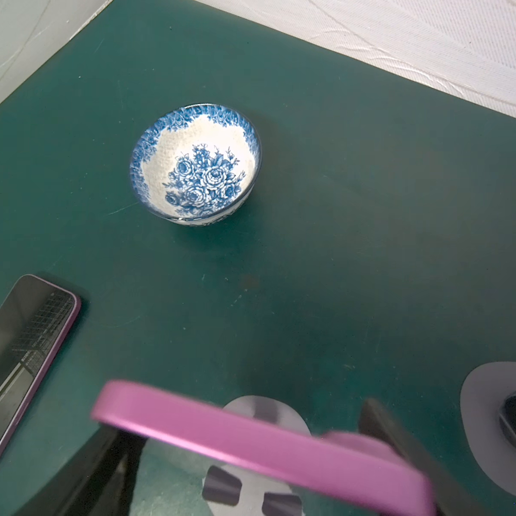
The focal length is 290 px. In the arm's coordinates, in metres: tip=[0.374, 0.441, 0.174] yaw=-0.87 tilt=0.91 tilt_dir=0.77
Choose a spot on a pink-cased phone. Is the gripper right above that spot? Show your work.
Pink-cased phone: pixel (341, 465)
Where the gripper would land: (248, 413)
Error right in the picture ≈ 0.020 m
Error up in the picture ≈ -0.005 m
Picture right, in the arm's axes = (cos(yaw), sin(yaw)) = (cos(-0.87), sin(-0.87)) = (0.645, -0.764)
Picture up, in the arm's axes = (-sin(yaw), cos(yaw)) = (0.764, 0.645)
Move = error right × picture right + error up × picture up = 0.020 × (0.645, -0.764) + (-0.005) × (0.764, 0.645) = (0.009, -0.019) m
Goal = tip + move = (0.374, 0.441) + (0.009, -0.019) = (0.383, 0.422) m
Length of the move = √(0.009² + (-0.019)²) = 0.021 m
Lined up (within 0.02 m)? 0.021 ≥ 0.02, so no
